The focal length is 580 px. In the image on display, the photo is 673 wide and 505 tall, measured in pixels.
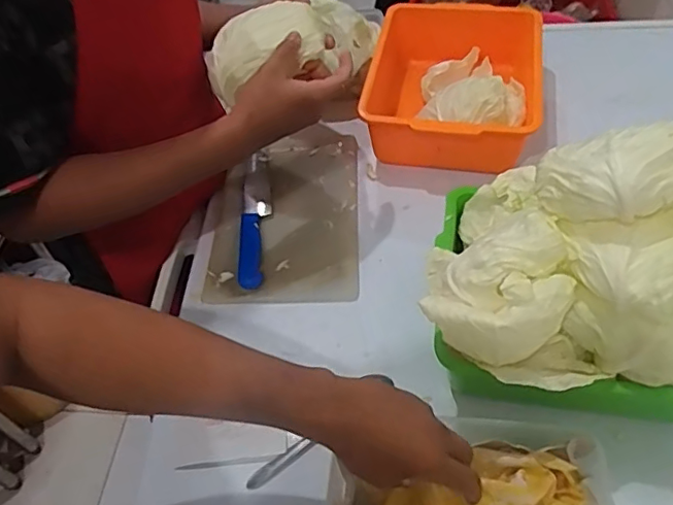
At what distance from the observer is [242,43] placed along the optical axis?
0.68 meters

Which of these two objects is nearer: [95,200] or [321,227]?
[95,200]

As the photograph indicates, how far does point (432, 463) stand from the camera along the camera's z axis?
451 mm

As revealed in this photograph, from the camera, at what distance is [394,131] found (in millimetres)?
785

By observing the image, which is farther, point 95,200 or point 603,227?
point 95,200

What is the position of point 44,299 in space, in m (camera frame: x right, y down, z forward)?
(-0.196, 0.032, 0.387)

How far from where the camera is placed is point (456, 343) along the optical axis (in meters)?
0.53

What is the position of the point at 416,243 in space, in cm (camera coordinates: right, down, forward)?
(10.2, -1.1, 73.0)

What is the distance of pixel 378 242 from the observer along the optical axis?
2.462 ft

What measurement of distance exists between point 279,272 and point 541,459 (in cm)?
36.6

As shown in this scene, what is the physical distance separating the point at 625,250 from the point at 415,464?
0.773ft

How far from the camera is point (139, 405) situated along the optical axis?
1.412ft

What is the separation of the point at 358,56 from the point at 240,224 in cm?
32.0

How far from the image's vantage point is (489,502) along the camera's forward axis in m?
0.53

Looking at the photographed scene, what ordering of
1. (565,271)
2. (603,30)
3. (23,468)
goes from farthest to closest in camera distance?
(23,468) → (603,30) → (565,271)

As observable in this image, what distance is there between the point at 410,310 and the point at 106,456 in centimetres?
129.7

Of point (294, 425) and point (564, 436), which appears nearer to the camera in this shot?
point (294, 425)

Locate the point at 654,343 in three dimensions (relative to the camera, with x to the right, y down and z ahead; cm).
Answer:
(26.3, 7.5, 47.6)

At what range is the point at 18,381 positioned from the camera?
38.3 centimetres

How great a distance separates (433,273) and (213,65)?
37.3cm

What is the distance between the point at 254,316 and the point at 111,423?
1206 millimetres

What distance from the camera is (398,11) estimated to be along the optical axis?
91.5 centimetres

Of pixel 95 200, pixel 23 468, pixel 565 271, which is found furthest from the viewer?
pixel 23 468
